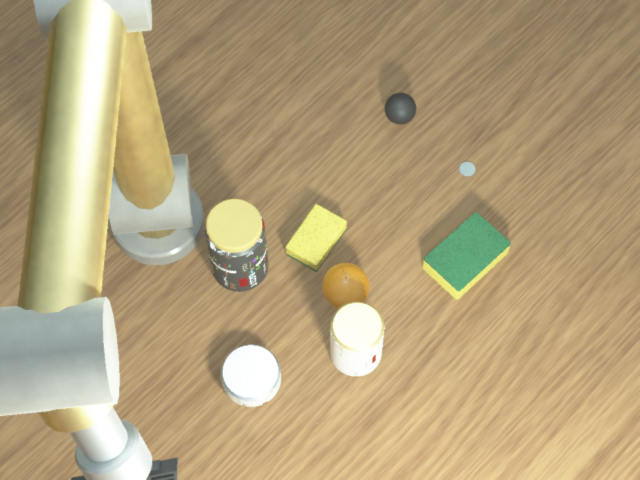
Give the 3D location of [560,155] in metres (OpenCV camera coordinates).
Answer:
(0.374, -0.131, 2.025)

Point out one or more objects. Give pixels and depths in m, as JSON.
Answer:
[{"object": "jar", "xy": [237, 245], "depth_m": 1.796}, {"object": "sponge", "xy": [466, 255], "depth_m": 1.915}]

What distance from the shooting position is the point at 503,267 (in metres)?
1.945

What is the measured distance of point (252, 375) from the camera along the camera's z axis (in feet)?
6.031

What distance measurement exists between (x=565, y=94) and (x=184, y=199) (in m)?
0.650

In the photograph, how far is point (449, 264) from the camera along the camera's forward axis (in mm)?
1909

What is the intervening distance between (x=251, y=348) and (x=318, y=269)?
17.0cm

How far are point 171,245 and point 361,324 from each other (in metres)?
0.326

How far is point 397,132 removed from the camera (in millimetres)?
2044

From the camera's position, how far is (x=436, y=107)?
206.3 cm

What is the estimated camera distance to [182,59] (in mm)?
2103

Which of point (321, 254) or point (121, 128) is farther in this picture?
point (321, 254)

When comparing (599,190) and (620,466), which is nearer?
(620,466)

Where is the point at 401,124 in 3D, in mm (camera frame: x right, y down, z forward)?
(127, -180, 2033)

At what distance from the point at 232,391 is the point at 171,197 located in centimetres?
28.6

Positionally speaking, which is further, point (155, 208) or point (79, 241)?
point (155, 208)

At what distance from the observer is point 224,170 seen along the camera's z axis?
6.617 ft

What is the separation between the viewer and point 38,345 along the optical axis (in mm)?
1240
